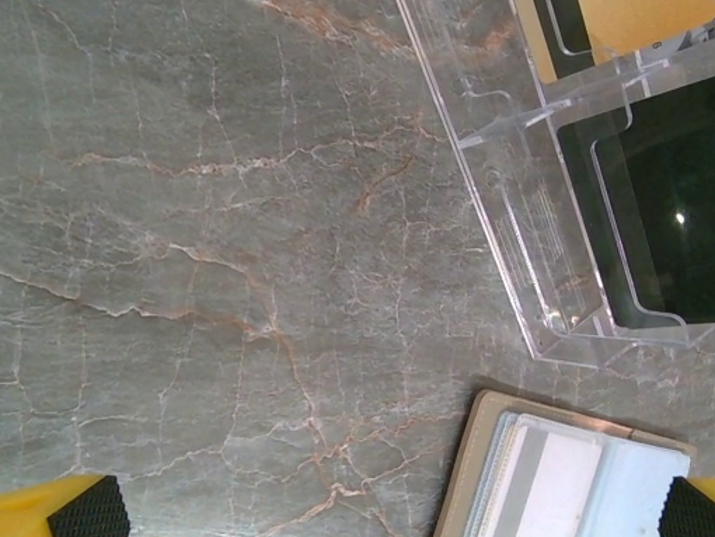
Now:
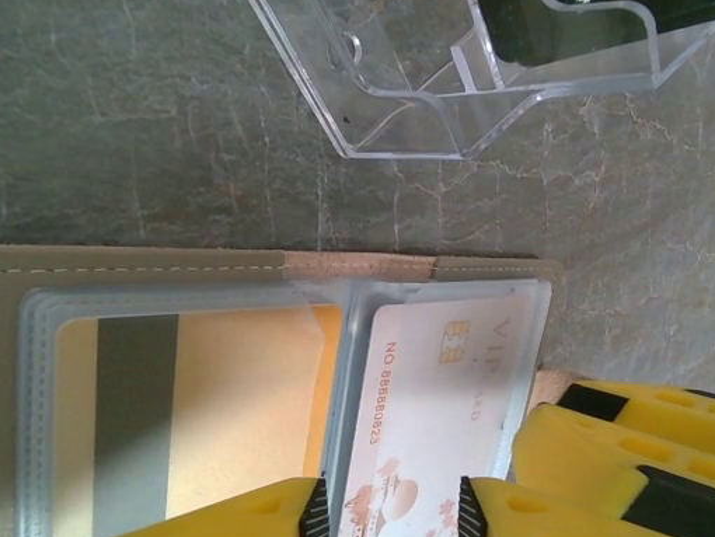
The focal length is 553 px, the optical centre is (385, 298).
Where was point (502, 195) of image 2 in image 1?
[612, 388]
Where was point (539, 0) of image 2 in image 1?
[636, 307]
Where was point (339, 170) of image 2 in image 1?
[531, 365]
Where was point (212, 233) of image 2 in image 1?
[474, 387]
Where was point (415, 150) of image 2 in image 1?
[567, 359]
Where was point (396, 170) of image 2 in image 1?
[556, 368]
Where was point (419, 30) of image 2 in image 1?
[575, 302]
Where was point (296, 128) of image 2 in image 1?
[516, 344]
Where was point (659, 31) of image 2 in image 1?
[688, 325]
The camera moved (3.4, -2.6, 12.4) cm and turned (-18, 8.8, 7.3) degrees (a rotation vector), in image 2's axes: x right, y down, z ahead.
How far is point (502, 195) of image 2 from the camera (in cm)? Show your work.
Match in image 1: (612, 388)
Lens distortion: small
Without the rotation = (612, 388) rotated by (18, -8.8, -7.3) degrees = (517, 190)
Parallax in x = 517 - 502 = 15 px
Pixels from centre = 517 - 385 = 132 px
Depth = (focal length * move right - pixels from centre * move ahead) / parallax = (553 * 3.4 - 132 * 12.4) / 15 = (1880.2 - 1636.8) / 15 = 243.4 / 15 = 16.2 cm
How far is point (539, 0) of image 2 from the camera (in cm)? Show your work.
Match in image 1: (636, 307)
Lens distortion: small
Without the rotation = (636, 307) rotated by (18, -8.8, -7.3) degrees = (537, 106)
Parallax in y = 106 - 0 = 106 px
Pixels from centre = 106 - 298 = -192 px
Depth = (focal length * move down - pixels from centre * move ahead) / parallax = (553 * (-2.6) - (-192) * 12.4) / 106 = (-1437.8 - (-2380.8)) / 106 = 943 / 106 = 8.9 cm
